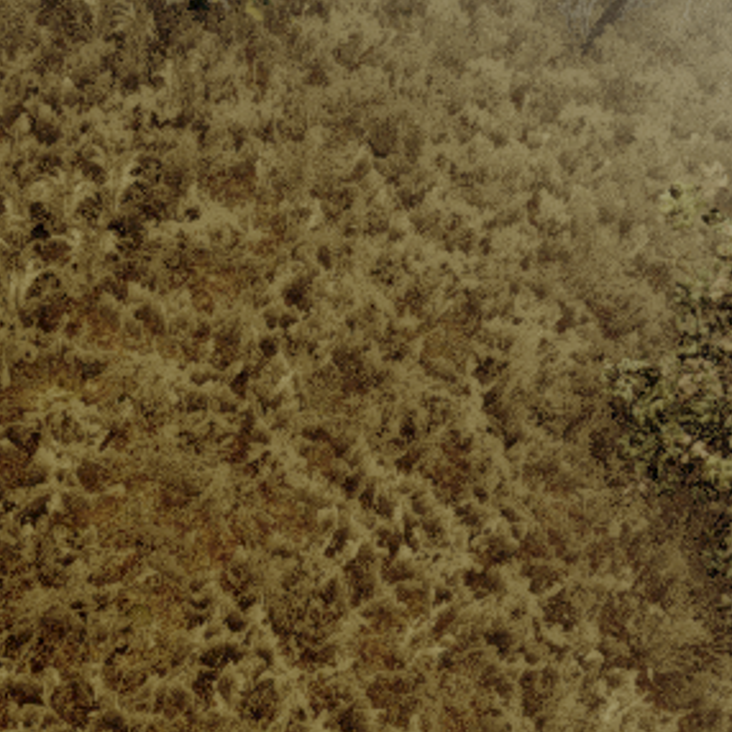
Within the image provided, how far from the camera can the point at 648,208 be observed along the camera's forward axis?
7785 millimetres

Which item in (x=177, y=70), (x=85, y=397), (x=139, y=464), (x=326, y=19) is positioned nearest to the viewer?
(x=139, y=464)

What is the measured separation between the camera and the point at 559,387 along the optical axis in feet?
21.0

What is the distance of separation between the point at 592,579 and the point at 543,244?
308 cm

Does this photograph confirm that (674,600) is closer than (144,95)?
Yes

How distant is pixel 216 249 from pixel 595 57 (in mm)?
5668

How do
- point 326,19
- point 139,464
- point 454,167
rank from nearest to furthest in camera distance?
point 139,464, point 454,167, point 326,19

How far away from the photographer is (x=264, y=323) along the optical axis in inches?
236

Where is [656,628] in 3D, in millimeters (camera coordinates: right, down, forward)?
(1908, 1645, 5610)

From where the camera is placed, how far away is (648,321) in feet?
23.6

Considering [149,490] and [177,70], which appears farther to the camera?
[177,70]

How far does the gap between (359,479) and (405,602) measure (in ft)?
2.71

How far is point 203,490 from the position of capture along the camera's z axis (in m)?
5.47

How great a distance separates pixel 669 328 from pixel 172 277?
14.0ft

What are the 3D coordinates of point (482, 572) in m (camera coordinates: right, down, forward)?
(0.82, 1.33, 5.89)

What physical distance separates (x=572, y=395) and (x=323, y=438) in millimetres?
1907

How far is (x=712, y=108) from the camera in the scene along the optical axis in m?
9.12

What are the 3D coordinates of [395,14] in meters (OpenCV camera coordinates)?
(0.33, -4.02, 8.77)

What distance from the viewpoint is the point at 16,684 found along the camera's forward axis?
4798mm

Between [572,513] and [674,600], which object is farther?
[572,513]

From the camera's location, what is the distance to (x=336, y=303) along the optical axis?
6304 mm

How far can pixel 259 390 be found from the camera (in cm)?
585

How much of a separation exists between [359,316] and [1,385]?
2.40 m
